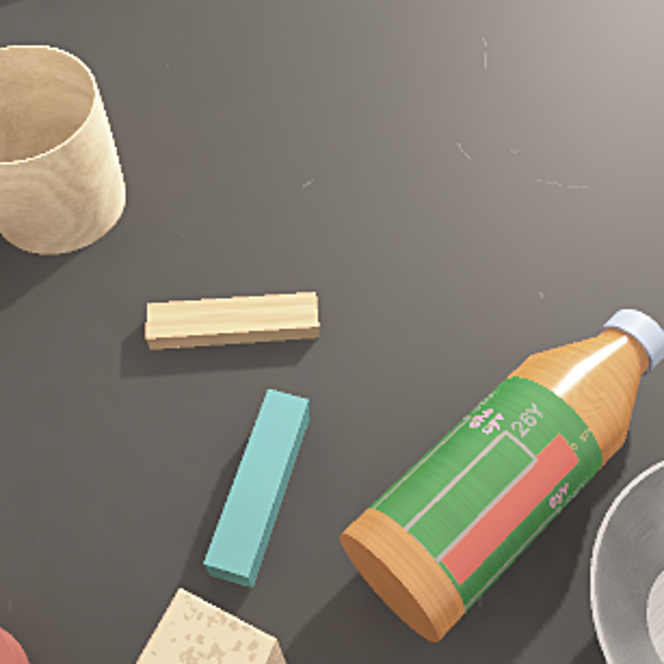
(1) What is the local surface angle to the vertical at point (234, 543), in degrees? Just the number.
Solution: 90
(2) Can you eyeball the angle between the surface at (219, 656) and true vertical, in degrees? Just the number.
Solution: 90
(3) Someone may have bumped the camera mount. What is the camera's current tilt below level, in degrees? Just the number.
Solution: 61
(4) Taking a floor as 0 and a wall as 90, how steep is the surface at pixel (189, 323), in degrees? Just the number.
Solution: 1
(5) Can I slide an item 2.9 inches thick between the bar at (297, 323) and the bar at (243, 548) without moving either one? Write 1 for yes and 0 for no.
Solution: 0
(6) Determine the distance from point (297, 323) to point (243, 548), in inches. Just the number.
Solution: 4.6
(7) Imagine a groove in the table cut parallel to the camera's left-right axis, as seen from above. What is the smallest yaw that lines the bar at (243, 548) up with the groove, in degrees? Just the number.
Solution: 73
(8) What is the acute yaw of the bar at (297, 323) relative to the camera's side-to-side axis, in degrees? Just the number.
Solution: 5
